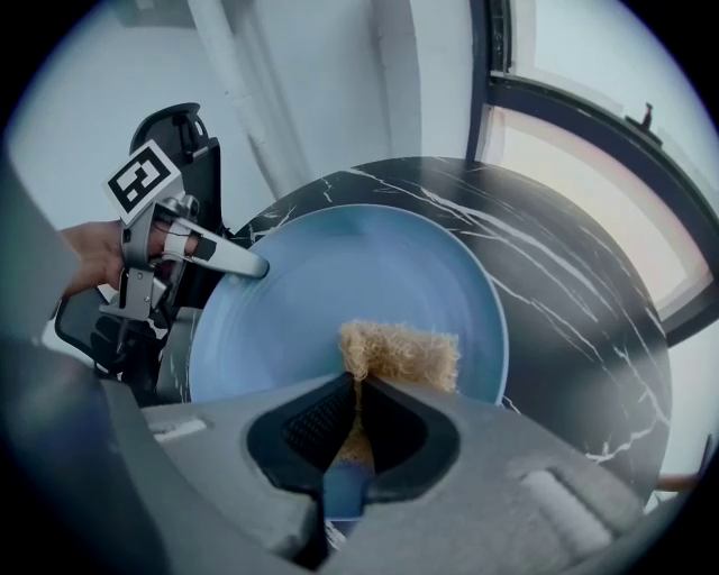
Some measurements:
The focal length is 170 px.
Prompt: In terms of distance to the camera, which is greater: the surface at (305,244) or the plate at (337,288)?
Response: the surface at (305,244)

Prompt: What's the camera depth reading for the sponge at (401,353)?
Response: about 10.0 cm

Prompt: Verify: the surface at (484,310) has smaller depth from the camera than the surface at (352,311).
Response: yes

Prompt: is the camera less than 10 cm away from the surface at (290,252)
Response: no

Prompt: How far is the surface at (324,345) to the surface at (484,310)?
Response: about 12.5 cm

